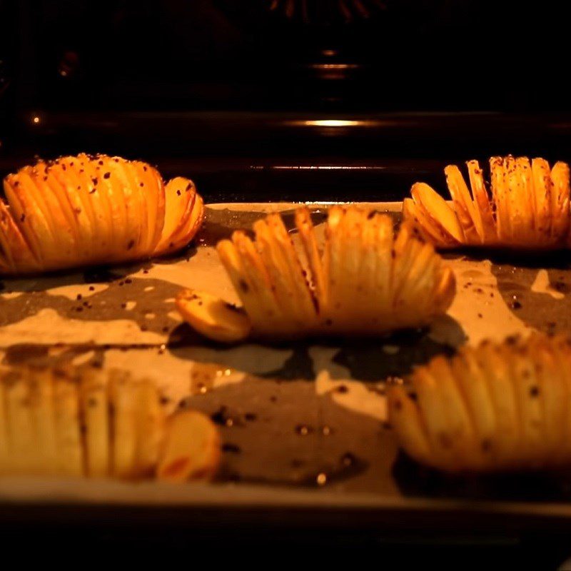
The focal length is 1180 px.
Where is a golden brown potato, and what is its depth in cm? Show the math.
Position in the image: (325, 280)
Edges: (179, 295), (449, 268)
Size in pixels = sqrt((449 - 179)^2 + (295 - 268)^2) = 271 px
Physical size: about 11.0 cm
Distance = focal length * physical size / size in pixels = 1180 * 11.0 / 271 = 47.9 cm
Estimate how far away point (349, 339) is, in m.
0.499
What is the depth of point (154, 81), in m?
0.654
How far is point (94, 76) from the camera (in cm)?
65.7
